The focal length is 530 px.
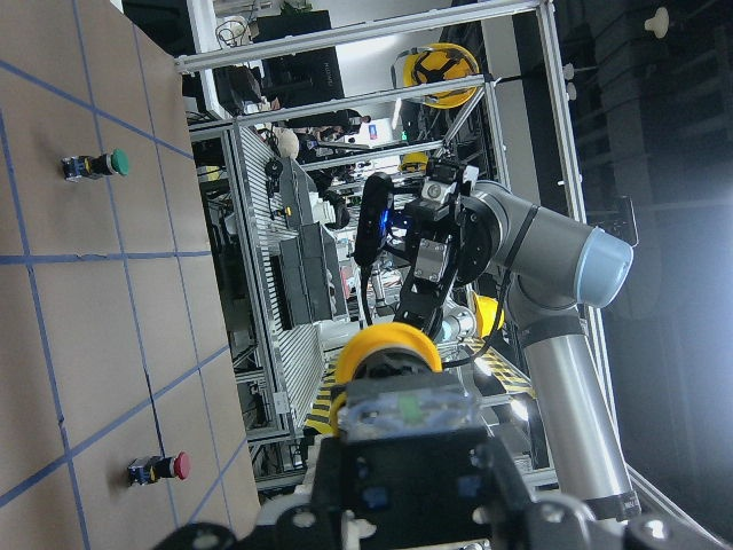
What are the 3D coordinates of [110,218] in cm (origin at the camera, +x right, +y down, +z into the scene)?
(-41.3, -9.4, 84.7)

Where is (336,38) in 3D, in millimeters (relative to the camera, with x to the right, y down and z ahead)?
(-79, -562, 1250)

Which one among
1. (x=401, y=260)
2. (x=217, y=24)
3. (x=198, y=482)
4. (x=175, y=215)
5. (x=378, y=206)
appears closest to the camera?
(x=378, y=206)

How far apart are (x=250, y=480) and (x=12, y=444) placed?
34.57 inches

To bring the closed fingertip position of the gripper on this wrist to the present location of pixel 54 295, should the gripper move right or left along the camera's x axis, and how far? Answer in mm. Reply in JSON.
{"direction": "left", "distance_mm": 410}

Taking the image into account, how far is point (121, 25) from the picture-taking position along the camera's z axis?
1027 mm

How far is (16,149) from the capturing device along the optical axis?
2.098 feet

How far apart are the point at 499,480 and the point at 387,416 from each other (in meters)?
0.032

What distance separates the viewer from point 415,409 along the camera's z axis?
14.3 cm

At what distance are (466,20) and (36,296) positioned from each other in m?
1.079

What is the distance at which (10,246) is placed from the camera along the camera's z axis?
601 mm

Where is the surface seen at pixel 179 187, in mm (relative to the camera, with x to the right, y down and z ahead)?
(-430, -203, 1200)

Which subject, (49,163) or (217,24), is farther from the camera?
(217,24)

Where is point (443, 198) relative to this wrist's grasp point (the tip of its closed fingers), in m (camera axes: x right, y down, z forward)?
(0.042, -0.115, 0.228)

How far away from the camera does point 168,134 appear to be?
1.190 metres

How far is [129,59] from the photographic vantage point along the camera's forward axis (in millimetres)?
1038

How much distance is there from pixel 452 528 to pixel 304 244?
6.848ft

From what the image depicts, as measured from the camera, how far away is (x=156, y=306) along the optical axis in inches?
38.00

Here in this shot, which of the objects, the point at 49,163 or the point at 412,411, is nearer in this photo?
the point at 412,411

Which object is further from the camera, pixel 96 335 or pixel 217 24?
pixel 217 24

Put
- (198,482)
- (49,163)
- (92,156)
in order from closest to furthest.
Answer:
(49,163), (92,156), (198,482)

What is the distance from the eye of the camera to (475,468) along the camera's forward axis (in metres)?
0.132

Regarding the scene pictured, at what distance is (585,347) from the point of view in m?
0.604

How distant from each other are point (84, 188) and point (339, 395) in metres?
0.763

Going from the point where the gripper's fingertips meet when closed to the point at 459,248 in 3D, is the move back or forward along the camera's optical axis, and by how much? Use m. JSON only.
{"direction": "forward", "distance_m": 0.237}

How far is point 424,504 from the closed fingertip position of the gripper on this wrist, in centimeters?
3.0

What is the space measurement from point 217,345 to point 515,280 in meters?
0.864
